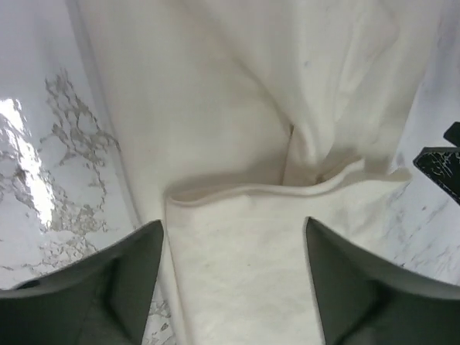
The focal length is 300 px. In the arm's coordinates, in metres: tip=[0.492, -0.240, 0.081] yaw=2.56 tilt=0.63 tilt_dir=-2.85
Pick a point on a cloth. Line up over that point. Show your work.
Cloth: pixel (241, 93)
Where the gripper would land: (193, 180)
Error right in the image ≈ 0.035 m
Error up in the image ≈ 0.054 m
Image right, in the arm's axes = (cos(yaw), sin(yaw)) = (cos(2.56), sin(2.56)) = (-0.836, 0.549)
Image up, in the arm's axes = (-sin(yaw), cos(yaw)) = (-0.549, -0.836)
Move = error right * image right + error up * image up = 0.035 * (-0.836, 0.549) + 0.054 * (-0.549, -0.836) = (-0.059, -0.026) m
Target = tip + move = (0.492, -0.240) + (-0.059, -0.026) = (0.433, -0.266) m
Length of the move = sqrt((-0.059)^2 + (-0.026)^2) = 0.064 m
Already lined up (within 0.02 m)? 0.064 >= 0.02, so no
